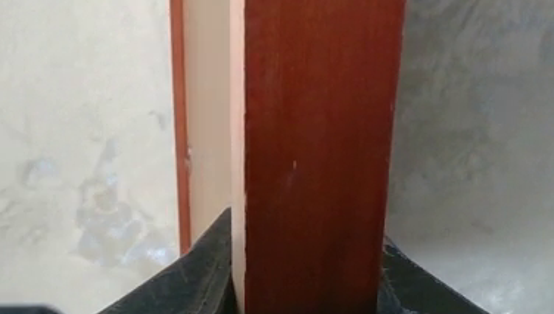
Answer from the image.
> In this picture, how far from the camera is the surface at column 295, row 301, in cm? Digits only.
10.0
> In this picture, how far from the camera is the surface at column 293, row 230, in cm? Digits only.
9.6
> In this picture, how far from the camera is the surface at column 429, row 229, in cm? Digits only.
38.5
